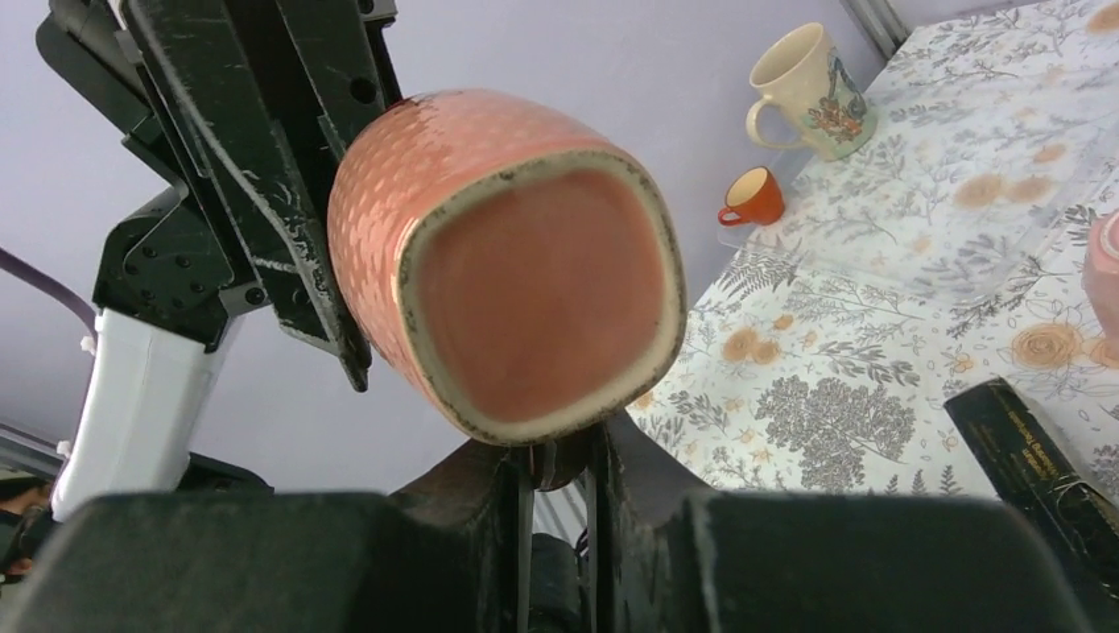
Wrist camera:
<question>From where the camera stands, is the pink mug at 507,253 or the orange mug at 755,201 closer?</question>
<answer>Should be the pink mug.</answer>
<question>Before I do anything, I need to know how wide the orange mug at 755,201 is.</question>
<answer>roughly 68 mm</answer>
